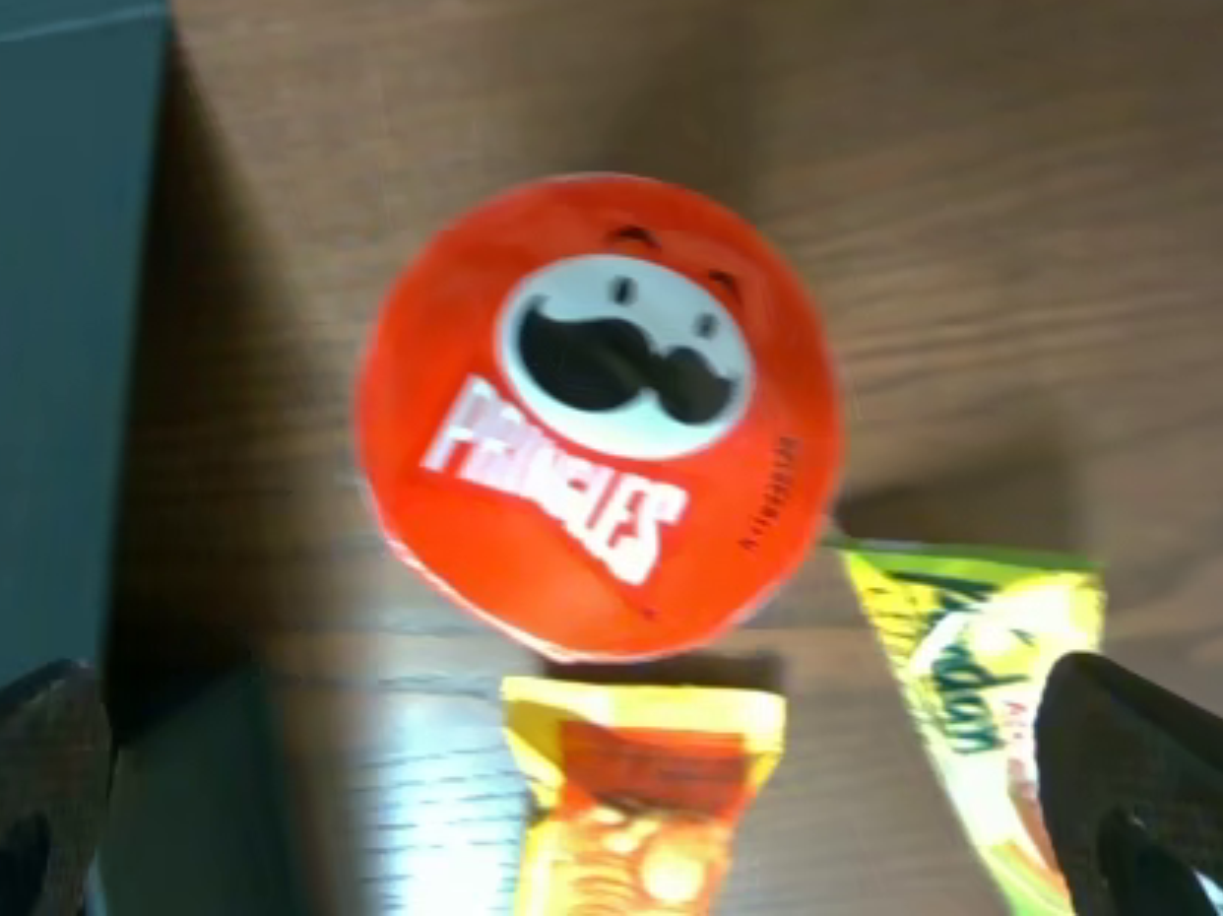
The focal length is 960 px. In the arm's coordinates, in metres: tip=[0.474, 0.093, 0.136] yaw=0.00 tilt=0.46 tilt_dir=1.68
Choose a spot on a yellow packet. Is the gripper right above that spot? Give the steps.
Yellow packet: pixel (648, 757)
Going straight down, the gripper lands at: (574, 630)
Gap right in the image ≈ 0.014 m
Gap up in the image ≈ -0.048 m
Image right, in the arm's axes = (cos(yaw), sin(yaw)) = (cos(0.00), sin(0.00)) = (1.000, 0.000)
Image up, in the arm's axes = (-sin(yaw), cos(yaw)) = (0.000, 1.000)
Move = gap right × image right + gap up × image up = 0.014 × (1.000, 0.000) + (-0.048) × (0.000, 1.000) = (0.014, -0.048) m
New position = tip + move = (0.474, 0.093) + (0.014, -0.048) = (0.488, 0.045) m
Length of the move = √(0.014² + (-0.048)²) = 0.050 m
Lined up (within 0.02 m)? 0.050 ≥ 0.02, so no
